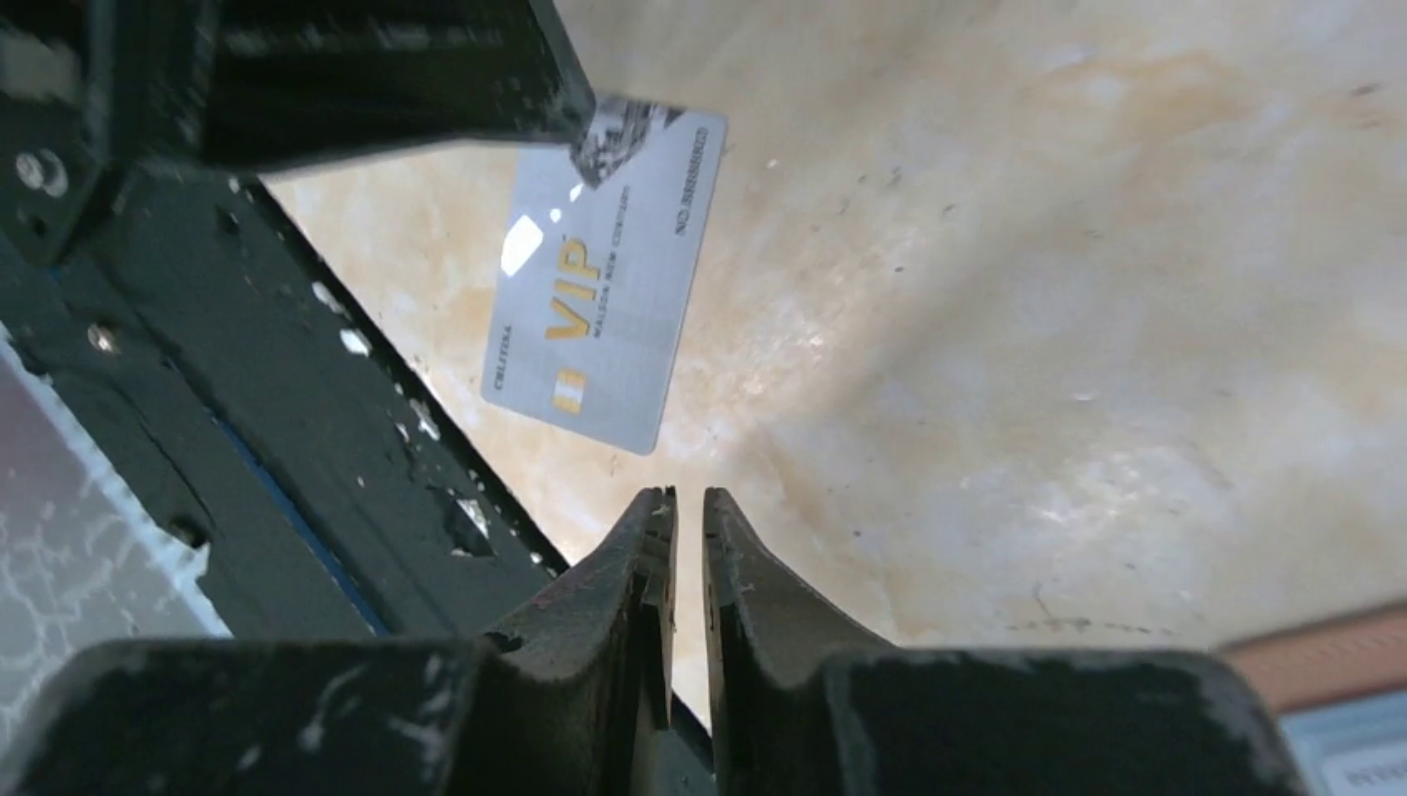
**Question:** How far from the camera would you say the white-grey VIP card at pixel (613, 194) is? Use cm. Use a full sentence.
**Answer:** Looking through the camera, the white-grey VIP card at pixel (613, 194) is about 17.9 centimeters away.

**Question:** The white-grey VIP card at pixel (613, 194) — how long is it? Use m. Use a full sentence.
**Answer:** The span of the white-grey VIP card at pixel (613, 194) along its longest direction is 0.085 meters.

